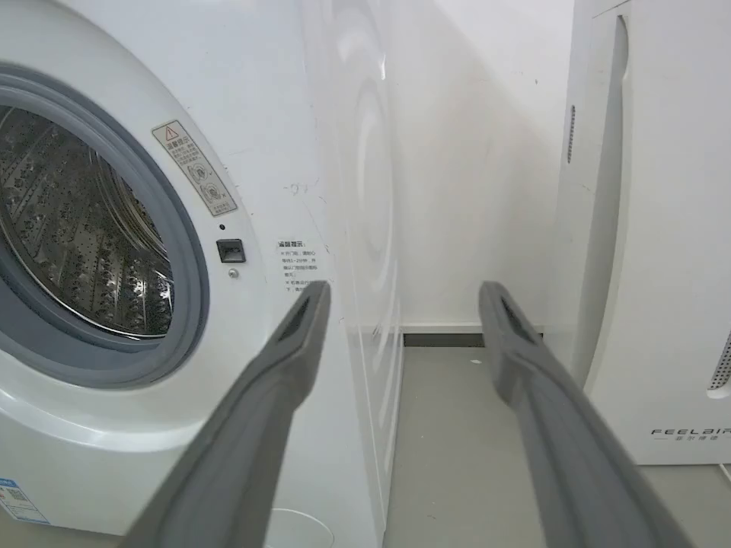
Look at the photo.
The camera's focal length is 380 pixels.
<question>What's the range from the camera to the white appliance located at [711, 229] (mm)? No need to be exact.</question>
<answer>It's roughly 384 millimeters from the lens.</answer>
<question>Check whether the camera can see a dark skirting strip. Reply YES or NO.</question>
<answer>YES</answer>
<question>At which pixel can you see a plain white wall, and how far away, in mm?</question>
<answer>[476, 152], 734 millimeters</answer>
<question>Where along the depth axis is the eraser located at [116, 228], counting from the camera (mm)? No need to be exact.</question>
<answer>I don't see an eraser.</answer>
